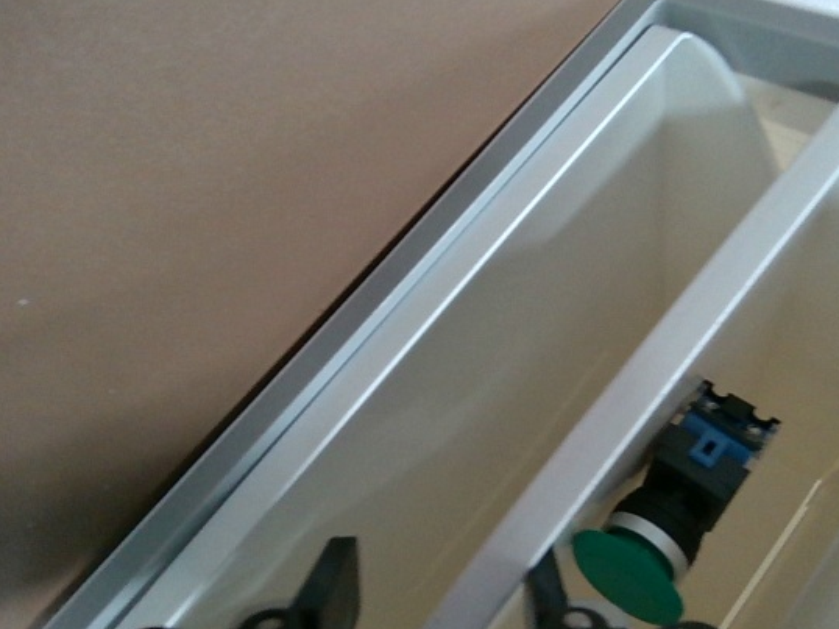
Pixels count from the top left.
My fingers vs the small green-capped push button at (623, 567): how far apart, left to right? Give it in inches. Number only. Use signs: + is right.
2.2
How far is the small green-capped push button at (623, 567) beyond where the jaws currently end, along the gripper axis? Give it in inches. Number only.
1.0
